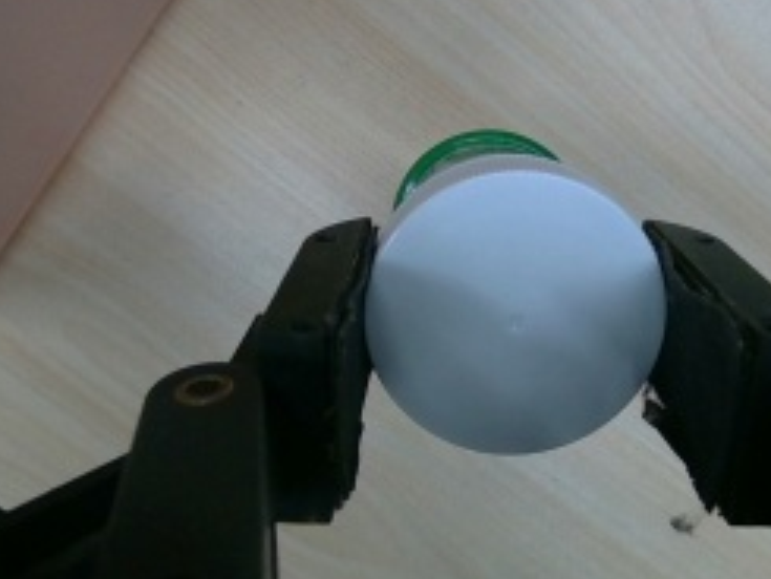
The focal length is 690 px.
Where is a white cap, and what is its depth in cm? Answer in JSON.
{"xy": [514, 303], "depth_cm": 8.8}
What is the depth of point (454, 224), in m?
0.086
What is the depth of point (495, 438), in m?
0.091
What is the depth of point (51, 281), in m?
0.196
